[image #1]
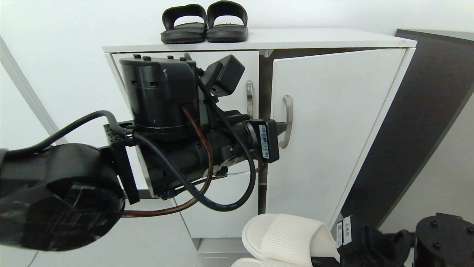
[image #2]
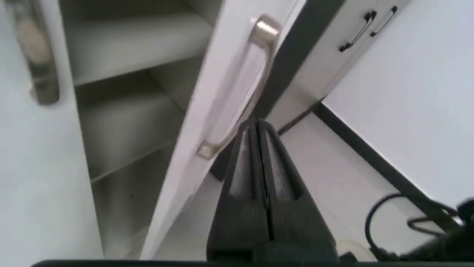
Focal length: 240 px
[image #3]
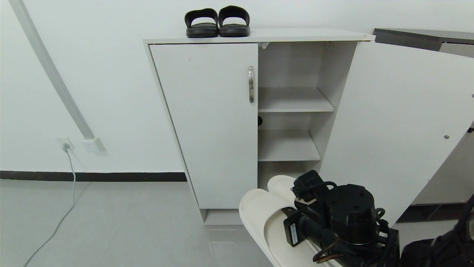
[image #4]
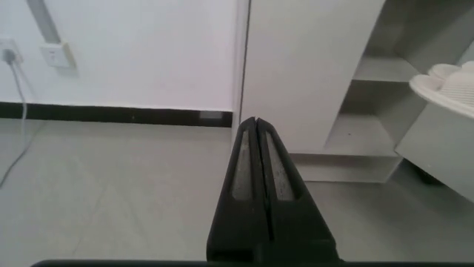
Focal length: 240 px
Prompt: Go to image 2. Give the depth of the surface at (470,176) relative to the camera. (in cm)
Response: 98.8 centimetres.

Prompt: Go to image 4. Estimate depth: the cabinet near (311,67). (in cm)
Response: 47.3 centimetres.

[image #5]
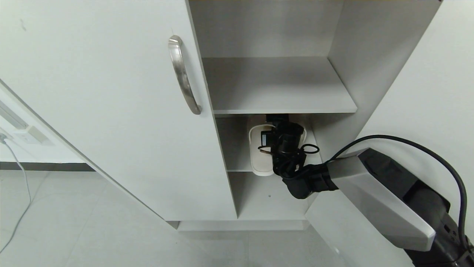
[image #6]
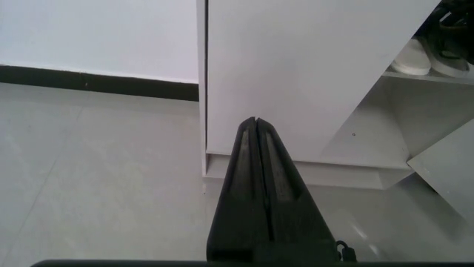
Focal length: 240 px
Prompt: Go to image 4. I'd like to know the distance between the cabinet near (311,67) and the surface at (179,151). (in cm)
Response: 46.6 centimetres.

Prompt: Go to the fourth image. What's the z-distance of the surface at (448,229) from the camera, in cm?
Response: 64.6 centimetres.

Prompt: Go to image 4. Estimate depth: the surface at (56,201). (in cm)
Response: 61.1 centimetres.

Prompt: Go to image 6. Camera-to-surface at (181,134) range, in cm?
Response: 62.2 centimetres.

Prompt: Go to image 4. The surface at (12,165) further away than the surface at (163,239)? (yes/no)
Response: Yes.

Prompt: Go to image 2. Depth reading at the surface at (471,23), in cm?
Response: 80.6 centimetres.

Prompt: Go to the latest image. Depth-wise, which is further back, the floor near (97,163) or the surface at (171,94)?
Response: The surface at (171,94).

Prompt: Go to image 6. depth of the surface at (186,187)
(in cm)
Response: 55.5 centimetres.

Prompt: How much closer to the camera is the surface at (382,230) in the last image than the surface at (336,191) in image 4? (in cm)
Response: 15.5 centimetres.

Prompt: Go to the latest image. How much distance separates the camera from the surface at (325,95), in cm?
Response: 33.5 centimetres.

